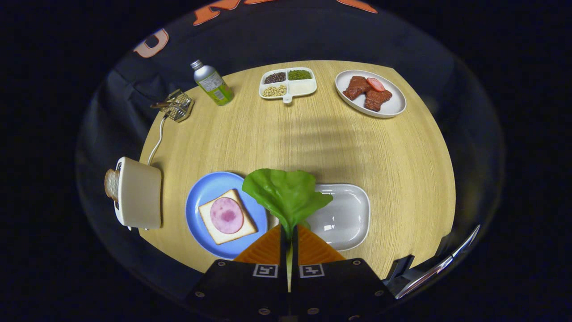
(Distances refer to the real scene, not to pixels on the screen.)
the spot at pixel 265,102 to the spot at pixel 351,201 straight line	0.347m.
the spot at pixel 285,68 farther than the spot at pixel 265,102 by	0.058m.
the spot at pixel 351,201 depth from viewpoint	0.247m.
